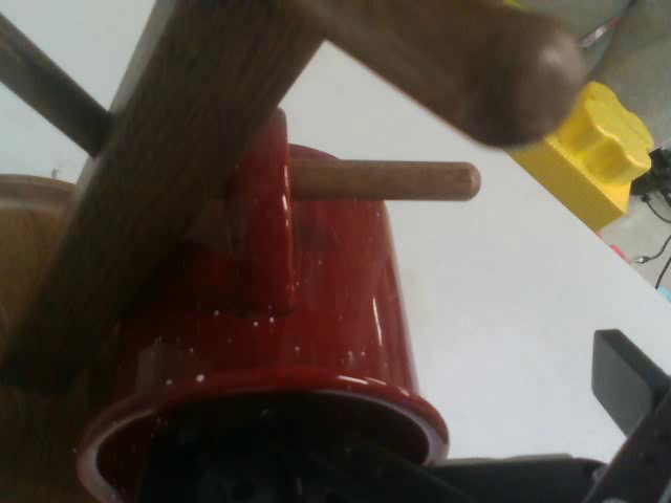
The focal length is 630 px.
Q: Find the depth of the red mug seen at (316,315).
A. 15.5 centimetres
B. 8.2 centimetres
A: A.
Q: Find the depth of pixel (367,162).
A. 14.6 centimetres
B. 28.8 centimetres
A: A.
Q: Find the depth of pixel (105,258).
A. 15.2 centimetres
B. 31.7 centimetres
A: A.
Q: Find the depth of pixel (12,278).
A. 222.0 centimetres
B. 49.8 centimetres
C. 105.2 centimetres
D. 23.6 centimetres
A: D.
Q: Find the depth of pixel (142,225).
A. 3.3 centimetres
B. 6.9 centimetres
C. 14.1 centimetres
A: C.
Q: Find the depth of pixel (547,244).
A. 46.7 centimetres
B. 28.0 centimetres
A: A.
